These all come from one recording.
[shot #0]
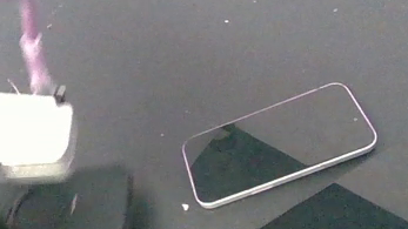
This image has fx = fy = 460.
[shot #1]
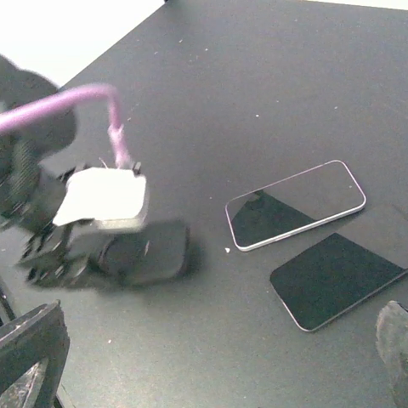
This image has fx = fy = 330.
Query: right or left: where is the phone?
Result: right
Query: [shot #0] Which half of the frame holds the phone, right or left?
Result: right
